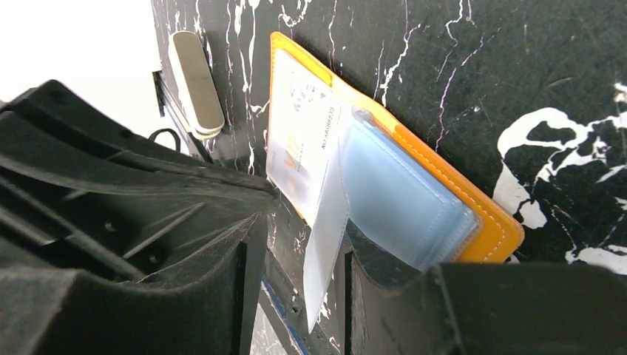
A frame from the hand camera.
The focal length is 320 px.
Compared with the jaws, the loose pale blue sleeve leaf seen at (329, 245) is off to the right.
